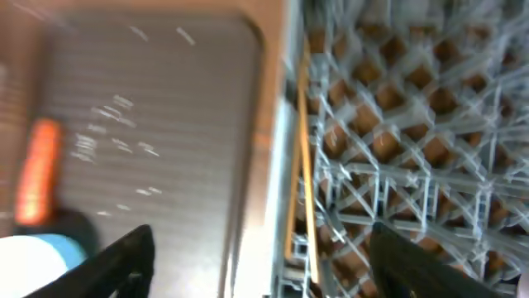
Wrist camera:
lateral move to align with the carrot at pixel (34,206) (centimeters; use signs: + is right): -29
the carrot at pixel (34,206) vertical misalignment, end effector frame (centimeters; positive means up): -13
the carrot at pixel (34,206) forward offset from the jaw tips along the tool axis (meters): 0.20
